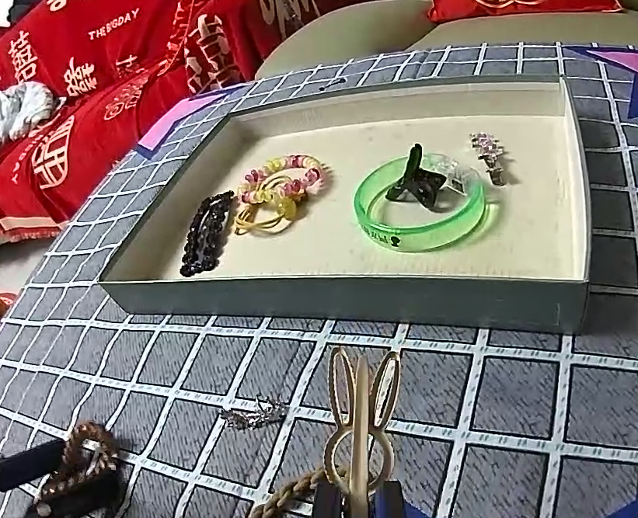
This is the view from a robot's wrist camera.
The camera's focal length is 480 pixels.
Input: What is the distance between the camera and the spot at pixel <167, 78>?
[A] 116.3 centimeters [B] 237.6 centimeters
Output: [A]
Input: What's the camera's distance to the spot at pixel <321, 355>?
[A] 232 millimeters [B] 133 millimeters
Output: [A]
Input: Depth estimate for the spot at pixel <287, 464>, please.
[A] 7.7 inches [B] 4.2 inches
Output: [A]
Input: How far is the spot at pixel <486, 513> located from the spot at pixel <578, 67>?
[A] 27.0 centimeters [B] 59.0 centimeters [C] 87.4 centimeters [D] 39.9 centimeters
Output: [D]
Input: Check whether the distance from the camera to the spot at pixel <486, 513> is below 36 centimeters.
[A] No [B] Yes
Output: [B]
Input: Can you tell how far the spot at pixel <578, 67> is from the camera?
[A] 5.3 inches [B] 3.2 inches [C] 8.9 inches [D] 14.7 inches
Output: [D]
